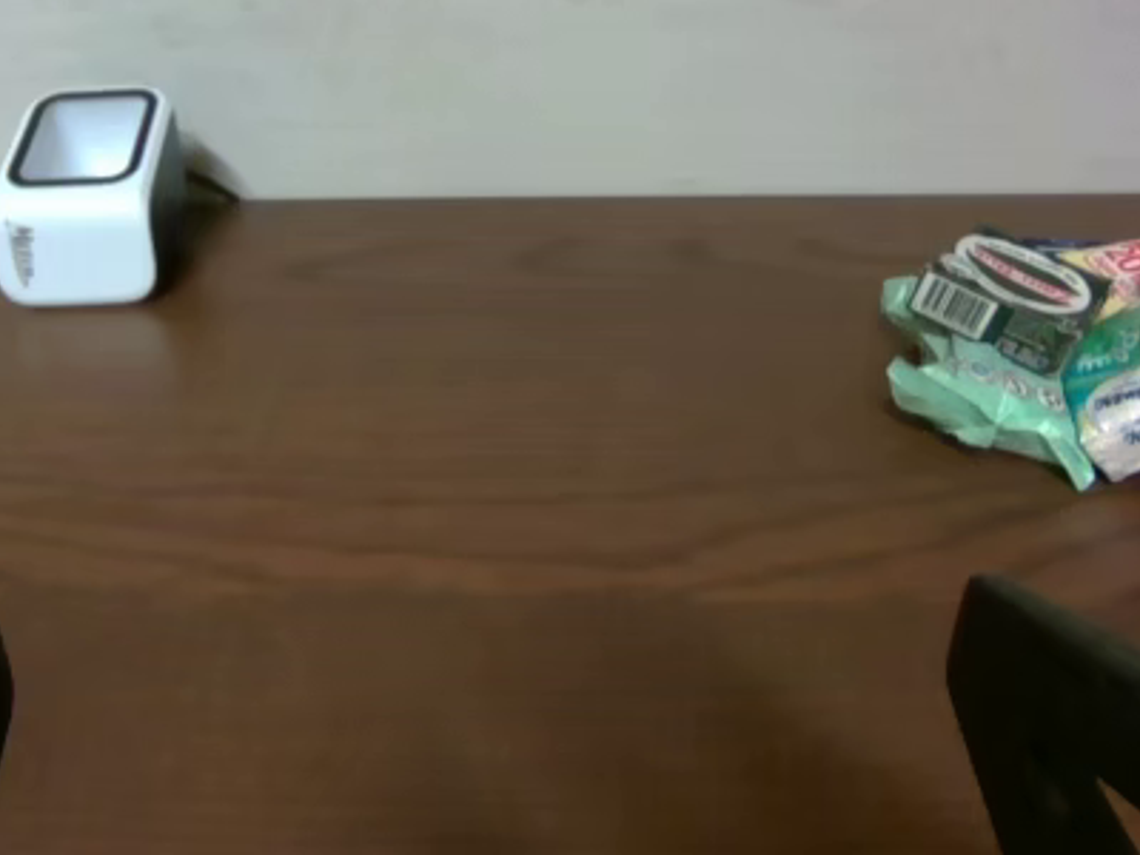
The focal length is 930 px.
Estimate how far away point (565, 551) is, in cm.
34.1
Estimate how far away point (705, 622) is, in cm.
31.1
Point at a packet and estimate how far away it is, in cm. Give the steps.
Pixel: (990, 403)
Endpoints: (949, 434), (1004, 361)
Size in pixels = √((1004 - 949)² + (434 - 361)²) = 91 px
True size ≈ 3.9 cm
Distance from the camera = focal length × true size / size in pixels = 930 × 3.9 / 91 = 39.9 cm
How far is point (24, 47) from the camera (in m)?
0.58
